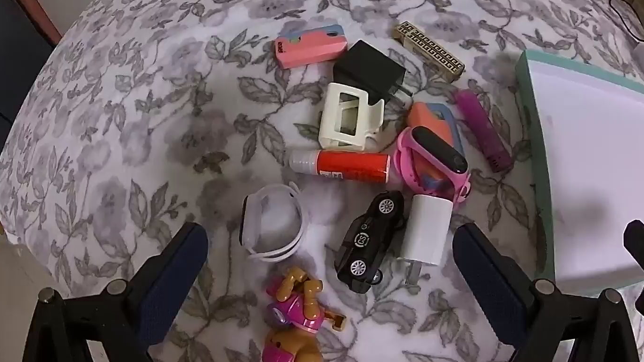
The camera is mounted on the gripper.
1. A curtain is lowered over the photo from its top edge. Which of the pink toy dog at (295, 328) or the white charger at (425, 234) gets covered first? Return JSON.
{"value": "the white charger"}
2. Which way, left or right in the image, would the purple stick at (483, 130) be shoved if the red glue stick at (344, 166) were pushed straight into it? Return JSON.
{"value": "right"}
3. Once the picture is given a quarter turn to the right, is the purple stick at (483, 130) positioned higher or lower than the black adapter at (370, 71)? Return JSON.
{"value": "lower"}
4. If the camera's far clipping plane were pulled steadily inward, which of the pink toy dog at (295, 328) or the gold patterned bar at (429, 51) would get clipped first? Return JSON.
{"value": "the gold patterned bar"}
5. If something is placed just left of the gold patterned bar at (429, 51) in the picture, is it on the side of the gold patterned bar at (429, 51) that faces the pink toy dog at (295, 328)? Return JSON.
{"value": "yes"}
